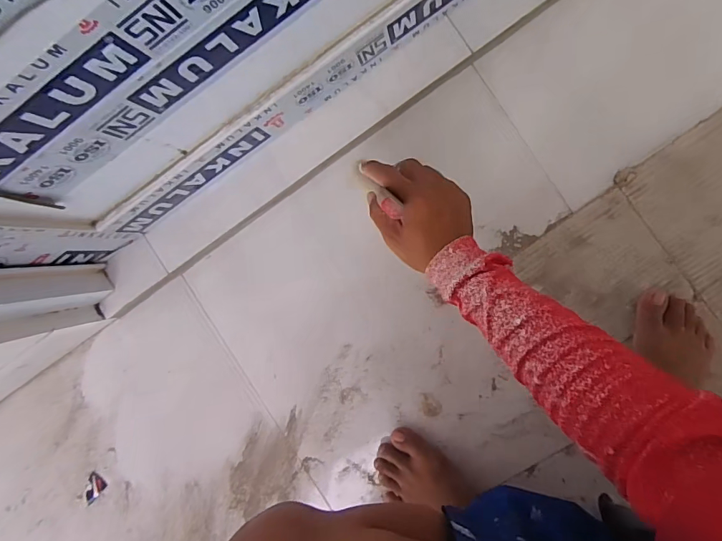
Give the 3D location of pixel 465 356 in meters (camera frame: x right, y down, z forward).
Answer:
(0.142, 0.117, 0.562)

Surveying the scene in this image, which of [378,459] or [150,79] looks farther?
[378,459]

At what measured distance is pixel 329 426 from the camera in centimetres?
60.7

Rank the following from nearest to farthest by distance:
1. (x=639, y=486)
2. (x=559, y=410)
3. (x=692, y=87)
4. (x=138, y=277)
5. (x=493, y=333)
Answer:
(x=639, y=486)
(x=559, y=410)
(x=493, y=333)
(x=692, y=87)
(x=138, y=277)

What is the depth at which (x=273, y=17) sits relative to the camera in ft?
1.271

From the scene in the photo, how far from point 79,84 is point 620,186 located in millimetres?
573

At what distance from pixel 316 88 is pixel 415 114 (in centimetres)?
13.4

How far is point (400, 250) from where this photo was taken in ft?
1.373

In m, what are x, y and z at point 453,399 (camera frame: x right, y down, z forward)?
(0.128, 0.176, 0.570)

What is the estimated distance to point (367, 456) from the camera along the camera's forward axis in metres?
0.599

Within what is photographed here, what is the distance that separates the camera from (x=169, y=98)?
413mm

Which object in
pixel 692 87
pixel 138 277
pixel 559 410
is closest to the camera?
pixel 559 410

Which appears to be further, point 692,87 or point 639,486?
point 692,87

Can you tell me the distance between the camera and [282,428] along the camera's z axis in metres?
0.622

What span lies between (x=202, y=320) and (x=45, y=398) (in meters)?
0.288

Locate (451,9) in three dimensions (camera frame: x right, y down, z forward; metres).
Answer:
(0.112, -0.319, 0.512)

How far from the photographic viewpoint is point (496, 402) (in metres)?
0.560

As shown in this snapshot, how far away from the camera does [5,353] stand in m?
0.580

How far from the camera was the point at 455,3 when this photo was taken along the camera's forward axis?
0.510 m

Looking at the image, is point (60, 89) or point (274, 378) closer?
point (60, 89)

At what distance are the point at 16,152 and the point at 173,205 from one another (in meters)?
0.221

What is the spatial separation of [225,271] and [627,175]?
56.1 centimetres

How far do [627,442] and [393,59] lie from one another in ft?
1.575
